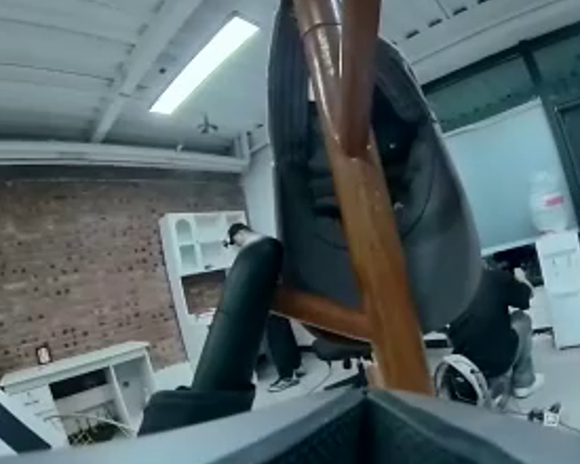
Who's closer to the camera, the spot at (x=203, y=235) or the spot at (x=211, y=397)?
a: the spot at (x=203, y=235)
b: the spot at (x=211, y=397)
b: the spot at (x=211, y=397)
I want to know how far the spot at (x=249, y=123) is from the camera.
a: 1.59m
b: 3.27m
b: 3.27m
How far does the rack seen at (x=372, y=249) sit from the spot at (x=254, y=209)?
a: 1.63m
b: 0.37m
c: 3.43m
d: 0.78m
c: 3.43m
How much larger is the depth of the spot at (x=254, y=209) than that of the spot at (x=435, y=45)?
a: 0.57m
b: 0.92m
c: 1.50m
c: 1.50m
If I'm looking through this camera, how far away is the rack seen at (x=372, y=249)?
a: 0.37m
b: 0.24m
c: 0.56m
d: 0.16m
d: 0.16m
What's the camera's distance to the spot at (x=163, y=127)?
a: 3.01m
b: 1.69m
a: 3.01m
